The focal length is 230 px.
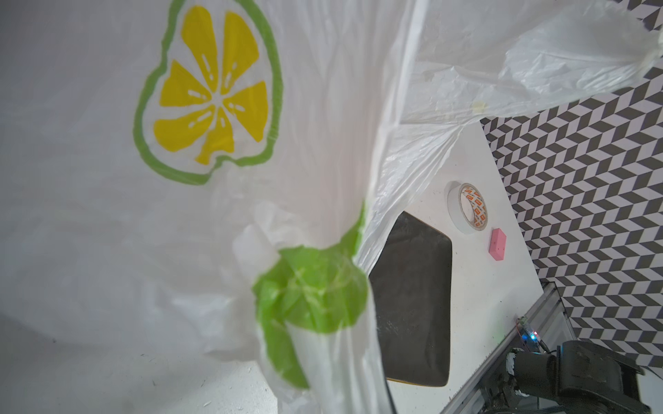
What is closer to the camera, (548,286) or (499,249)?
(499,249)

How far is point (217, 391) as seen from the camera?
202mm

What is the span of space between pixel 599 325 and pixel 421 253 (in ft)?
1.710

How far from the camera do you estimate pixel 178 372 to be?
19.4cm

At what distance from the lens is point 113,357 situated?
0.176 meters

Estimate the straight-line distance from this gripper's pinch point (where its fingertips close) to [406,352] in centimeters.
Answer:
23.7

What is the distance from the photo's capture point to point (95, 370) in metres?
0.168

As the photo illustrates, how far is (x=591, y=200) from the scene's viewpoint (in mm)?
475

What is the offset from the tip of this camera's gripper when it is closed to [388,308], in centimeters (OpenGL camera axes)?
(5.2, -5.6, -20.4)

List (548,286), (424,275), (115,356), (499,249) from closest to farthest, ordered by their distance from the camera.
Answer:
(115,356)
(424,275)
(499,249)
(548,286)

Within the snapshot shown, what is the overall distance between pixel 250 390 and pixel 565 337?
2.226ft

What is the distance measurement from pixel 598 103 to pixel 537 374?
47.4cm

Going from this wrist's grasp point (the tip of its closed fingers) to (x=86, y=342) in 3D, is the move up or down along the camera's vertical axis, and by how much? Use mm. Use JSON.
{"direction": "down", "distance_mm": 34}

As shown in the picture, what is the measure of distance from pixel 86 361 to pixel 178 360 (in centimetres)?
5.7

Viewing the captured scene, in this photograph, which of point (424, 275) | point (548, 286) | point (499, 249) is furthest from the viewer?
point (548, 286)

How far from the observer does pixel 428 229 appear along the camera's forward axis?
38.2 cm

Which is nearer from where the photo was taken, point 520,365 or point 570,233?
point 520,365

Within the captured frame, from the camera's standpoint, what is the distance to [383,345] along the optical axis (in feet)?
0.916

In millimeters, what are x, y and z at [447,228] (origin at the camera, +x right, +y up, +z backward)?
(179, -16, -419)

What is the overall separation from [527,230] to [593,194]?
0.146m

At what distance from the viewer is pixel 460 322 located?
368 millimetres

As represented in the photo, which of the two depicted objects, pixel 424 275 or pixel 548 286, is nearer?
pixel 424 275

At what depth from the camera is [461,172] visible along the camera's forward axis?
1.633ft

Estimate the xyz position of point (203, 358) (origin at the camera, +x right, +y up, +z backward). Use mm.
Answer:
(-132, -119, -211)

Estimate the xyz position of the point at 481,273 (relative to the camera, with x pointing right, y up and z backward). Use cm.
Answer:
(24.9, -9.4, -43.7)

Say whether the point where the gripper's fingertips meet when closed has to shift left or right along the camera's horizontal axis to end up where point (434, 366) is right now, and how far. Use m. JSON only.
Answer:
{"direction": "right", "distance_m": 0.115}

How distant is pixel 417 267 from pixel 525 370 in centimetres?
23.0
